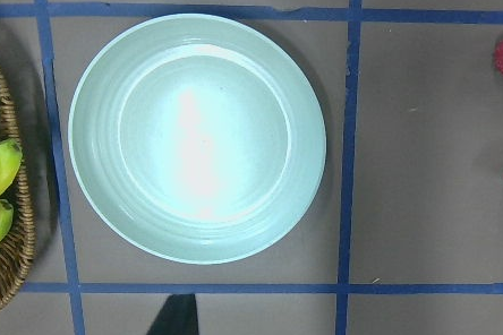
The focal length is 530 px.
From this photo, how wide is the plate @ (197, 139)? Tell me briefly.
Close to 0.196 meters.
